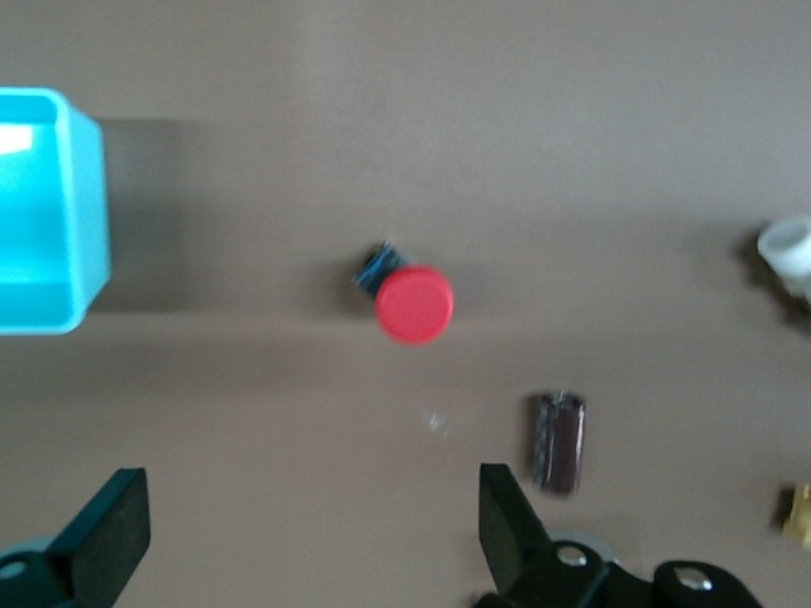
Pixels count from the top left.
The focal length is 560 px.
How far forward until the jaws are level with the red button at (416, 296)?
The red button at (416, 296) is 10.7 cm ahead.
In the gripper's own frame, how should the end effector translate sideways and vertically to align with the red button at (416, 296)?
Aligning the claw with the red button at (416, 296) in the end effector's frame takes 4.1 cm to the right and 3.9 cm up.
